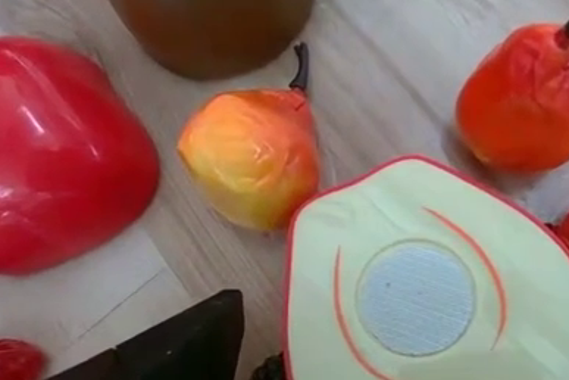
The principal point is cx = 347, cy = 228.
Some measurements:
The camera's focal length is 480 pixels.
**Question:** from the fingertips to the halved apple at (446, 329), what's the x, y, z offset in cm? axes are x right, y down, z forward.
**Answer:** 0.5, -0.2, -3.1

